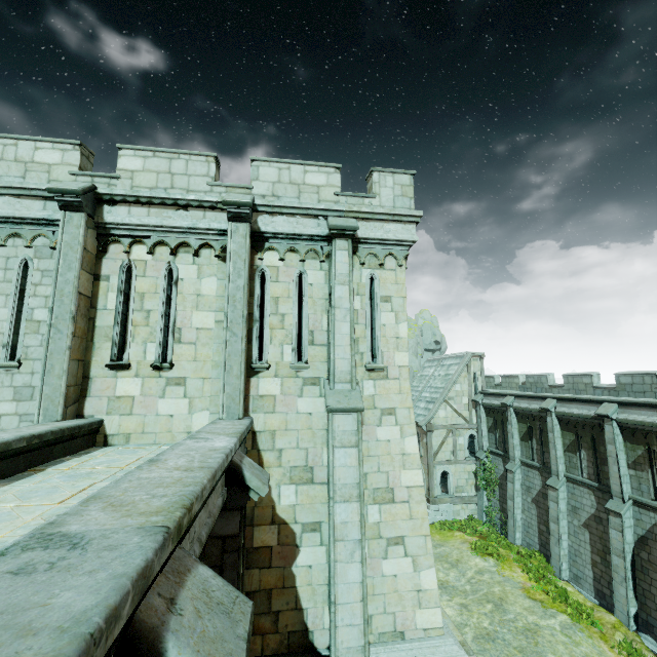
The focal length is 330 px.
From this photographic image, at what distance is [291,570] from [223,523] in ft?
11.8

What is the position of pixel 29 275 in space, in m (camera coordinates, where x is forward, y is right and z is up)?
(7.61, -6.93, 1.22)

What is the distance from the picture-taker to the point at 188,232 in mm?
8172

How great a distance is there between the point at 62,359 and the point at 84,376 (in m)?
0.69

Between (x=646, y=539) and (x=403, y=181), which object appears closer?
(x=403, y=181)

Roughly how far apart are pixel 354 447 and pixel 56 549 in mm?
6305

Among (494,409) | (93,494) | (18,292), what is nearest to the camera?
(93,494)

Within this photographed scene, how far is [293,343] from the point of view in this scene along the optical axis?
324 inches

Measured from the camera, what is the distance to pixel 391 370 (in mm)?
8500

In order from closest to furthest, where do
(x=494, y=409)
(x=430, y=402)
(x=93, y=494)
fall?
(x=93, y=494) < (x=494, y=409) < (x=430, y=402)

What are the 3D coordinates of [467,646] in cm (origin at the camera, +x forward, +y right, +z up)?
(751, 318, -726)

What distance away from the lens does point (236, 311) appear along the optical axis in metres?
7.61

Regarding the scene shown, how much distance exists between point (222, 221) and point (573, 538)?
24015 mm

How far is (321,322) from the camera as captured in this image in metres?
8.44

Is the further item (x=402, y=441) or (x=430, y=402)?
(x=430, y=402)

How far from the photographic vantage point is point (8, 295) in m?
7.50

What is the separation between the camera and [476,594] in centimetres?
1702

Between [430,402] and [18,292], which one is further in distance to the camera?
[430,402]

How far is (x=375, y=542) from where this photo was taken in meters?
7.55

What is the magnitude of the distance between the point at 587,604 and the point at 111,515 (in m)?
23.4

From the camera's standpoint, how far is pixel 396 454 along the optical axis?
806cm

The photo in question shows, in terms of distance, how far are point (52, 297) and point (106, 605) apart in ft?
25.9

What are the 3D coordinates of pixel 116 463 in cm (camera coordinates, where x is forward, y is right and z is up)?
(569, -367, -234)
